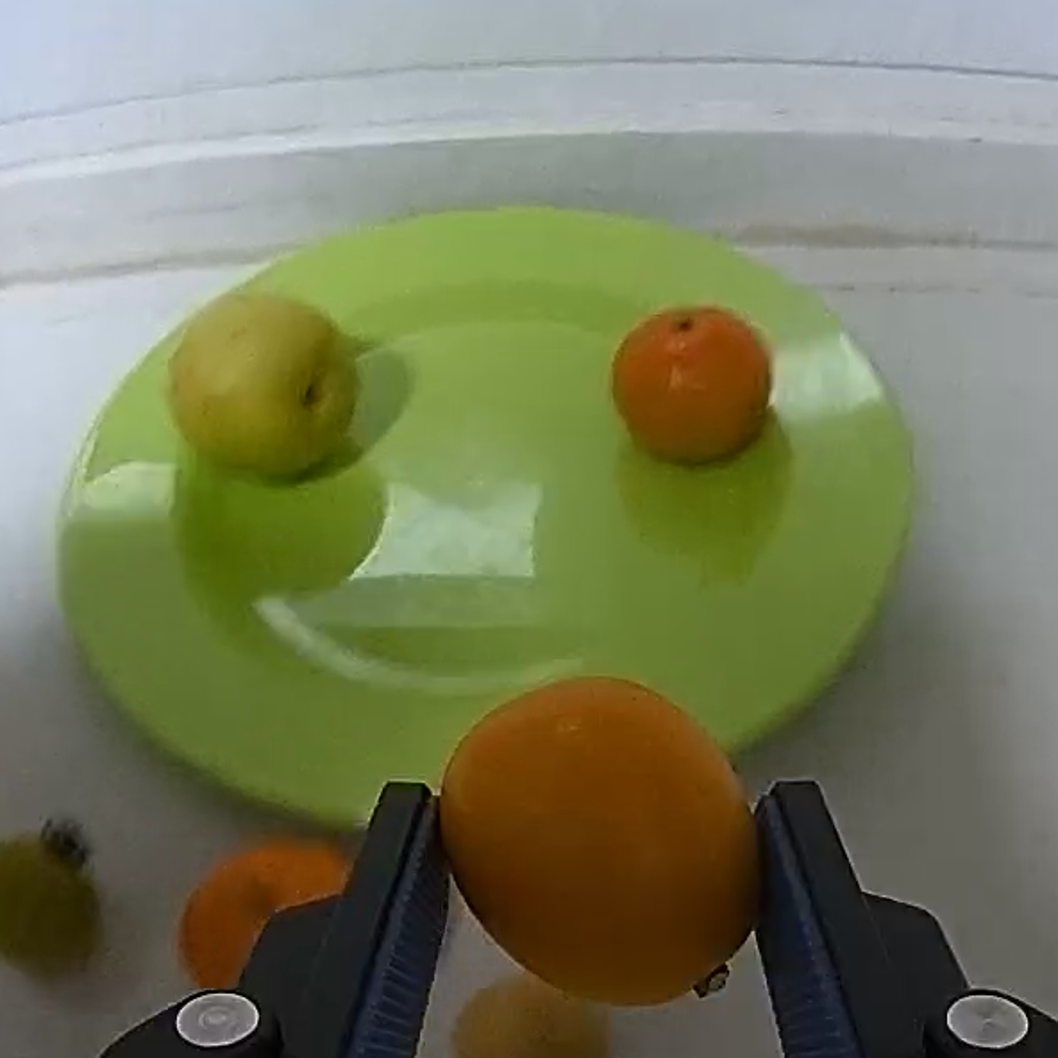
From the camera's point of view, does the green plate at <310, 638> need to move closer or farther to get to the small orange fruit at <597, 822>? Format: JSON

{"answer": "closer"}

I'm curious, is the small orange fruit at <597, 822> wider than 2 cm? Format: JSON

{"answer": true}

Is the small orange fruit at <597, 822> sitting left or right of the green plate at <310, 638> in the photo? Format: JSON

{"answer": "right"}

